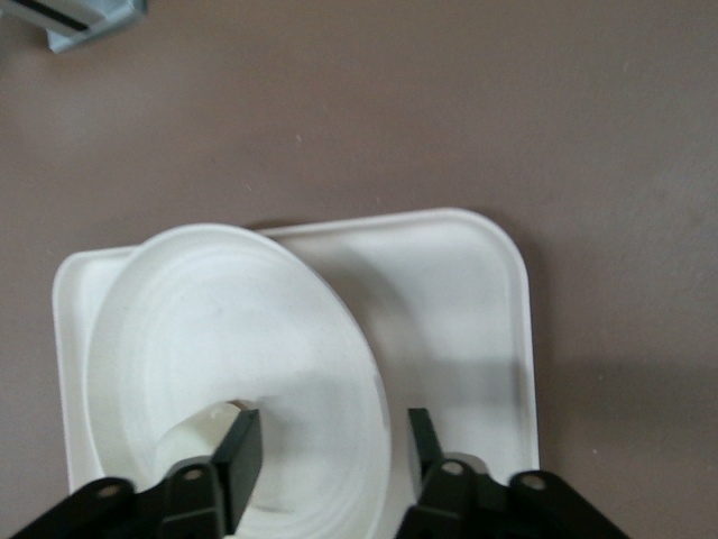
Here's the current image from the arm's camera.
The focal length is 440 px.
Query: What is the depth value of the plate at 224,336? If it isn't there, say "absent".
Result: Maybe 25.1 centimeters.
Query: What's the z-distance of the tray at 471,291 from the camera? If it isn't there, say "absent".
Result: About 19.4 centimeters.
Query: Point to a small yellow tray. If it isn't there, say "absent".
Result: absent
